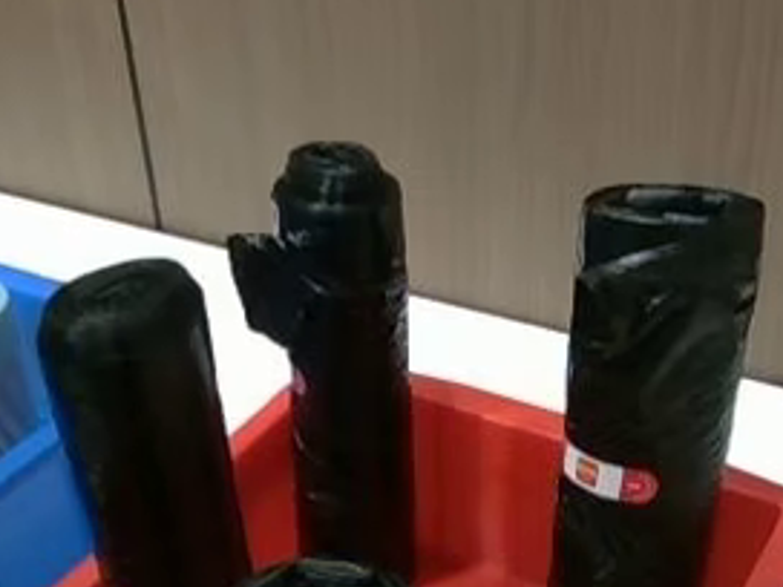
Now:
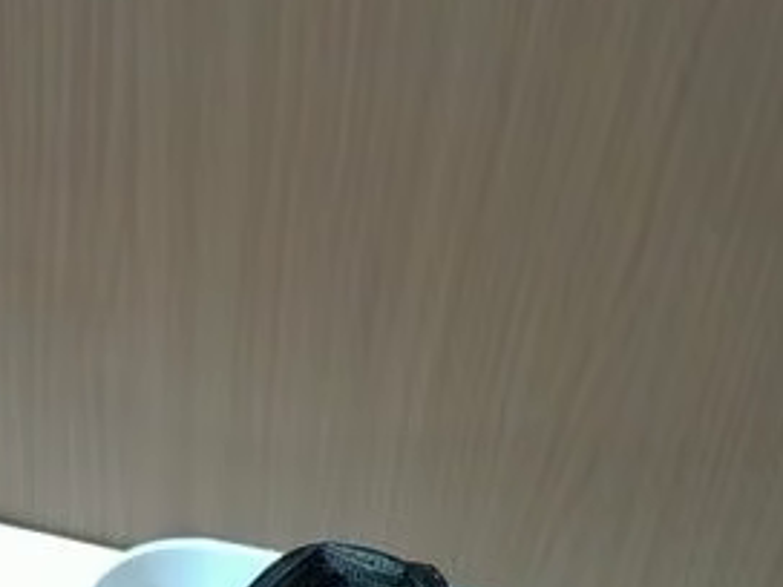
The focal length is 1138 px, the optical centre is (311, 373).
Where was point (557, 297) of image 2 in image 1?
out of view
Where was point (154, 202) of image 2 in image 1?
out of view
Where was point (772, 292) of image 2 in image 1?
out of view
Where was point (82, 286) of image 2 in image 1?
out of view
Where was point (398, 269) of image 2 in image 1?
out of view
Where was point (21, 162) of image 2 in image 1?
out of view
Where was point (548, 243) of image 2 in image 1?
out of view
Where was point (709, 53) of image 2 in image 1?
out of view
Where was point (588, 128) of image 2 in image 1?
out of view
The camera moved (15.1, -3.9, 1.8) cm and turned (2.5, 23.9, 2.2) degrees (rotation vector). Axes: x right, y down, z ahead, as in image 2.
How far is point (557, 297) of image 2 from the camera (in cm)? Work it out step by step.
Same point in image 1: out of view, so can't triangulate
Depth by eye ≈ 41.4 cm
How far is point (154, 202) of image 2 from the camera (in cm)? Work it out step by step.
Same point in image 1: out of view, so can't triangulate
Depth by eye ≈ 42.9 cm
